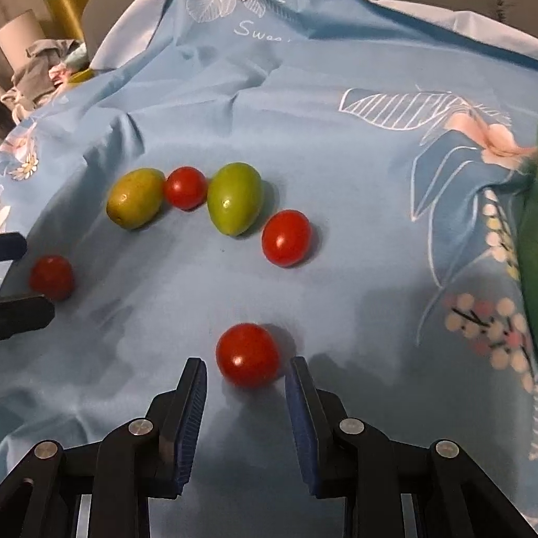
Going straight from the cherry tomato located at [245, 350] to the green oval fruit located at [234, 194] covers 8.6 centimeters.
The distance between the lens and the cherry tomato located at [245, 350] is 12.6 centimeters.
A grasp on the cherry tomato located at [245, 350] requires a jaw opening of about 2.5 centimeters.
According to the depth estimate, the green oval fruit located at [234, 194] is 17.0 centimeters from the camera.
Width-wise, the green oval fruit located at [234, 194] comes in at 3.1 centimeters.
